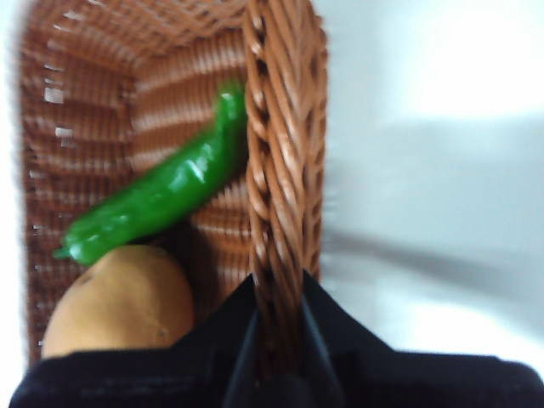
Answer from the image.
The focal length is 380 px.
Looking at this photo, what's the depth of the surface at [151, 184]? It's 184 mm away.
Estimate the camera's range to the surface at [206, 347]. The surface at [206, 347] sits about 80 mm away.
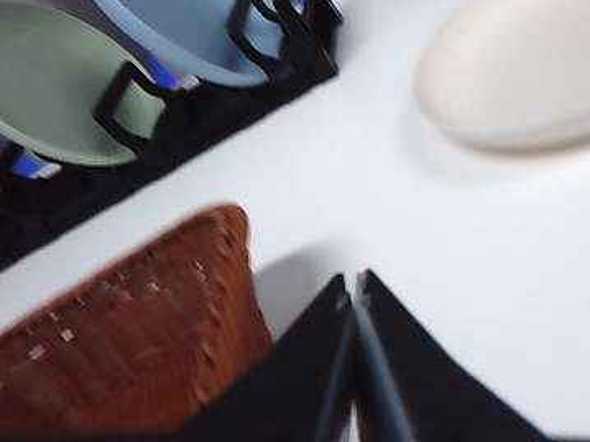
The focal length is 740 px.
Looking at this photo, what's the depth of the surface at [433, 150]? It's 429 mm away.
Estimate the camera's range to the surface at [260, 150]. The surface at [260, 150] sits about 580 mm away.
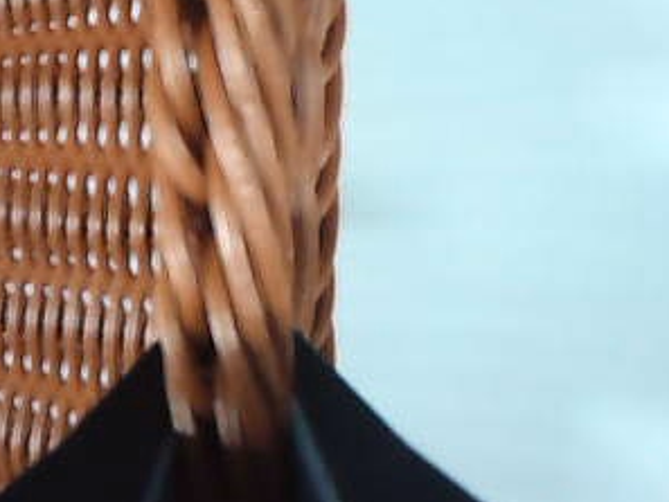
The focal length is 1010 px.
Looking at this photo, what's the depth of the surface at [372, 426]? It's 104 mm away.
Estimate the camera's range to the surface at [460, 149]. The surface at [460, 149] sits about 333 mm away.
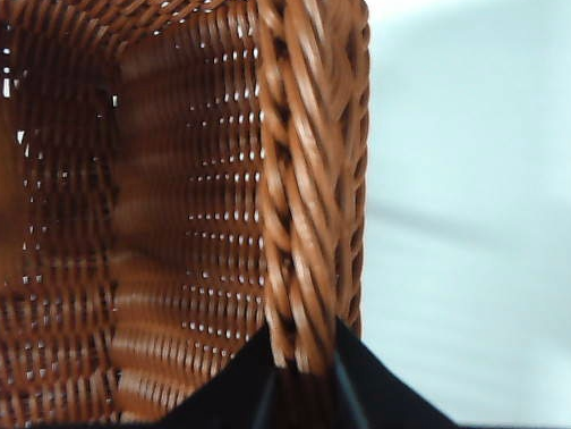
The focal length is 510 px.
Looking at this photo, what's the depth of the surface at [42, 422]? It's 226 mm away.
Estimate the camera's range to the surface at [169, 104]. The surface at [169, 104] sits about 231 mm away.
